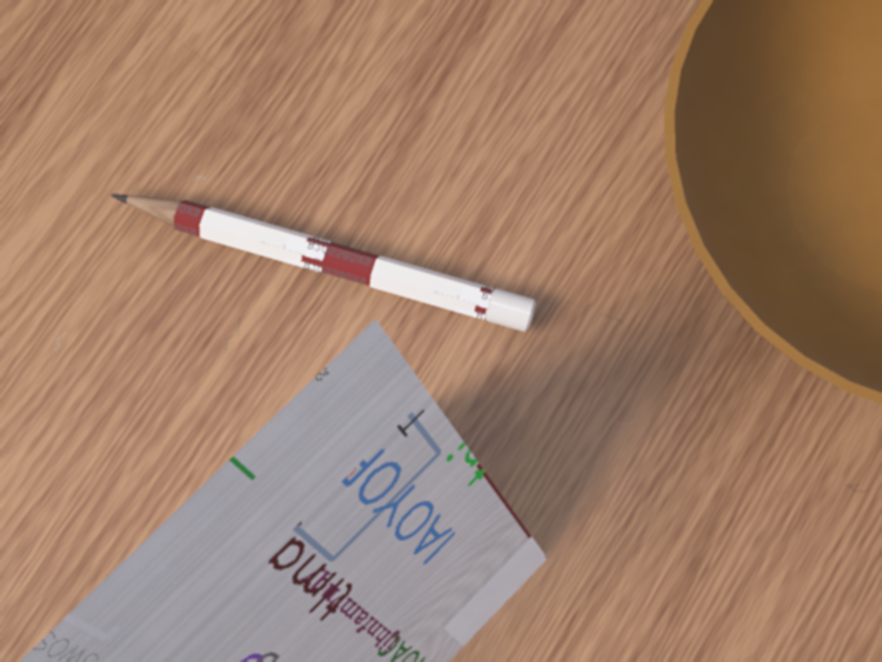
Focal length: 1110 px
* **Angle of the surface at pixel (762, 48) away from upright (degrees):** 46
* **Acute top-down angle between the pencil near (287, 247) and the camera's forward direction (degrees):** 70
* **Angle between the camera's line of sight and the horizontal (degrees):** 77
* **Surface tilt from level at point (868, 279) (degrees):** 0
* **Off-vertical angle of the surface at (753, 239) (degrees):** 55
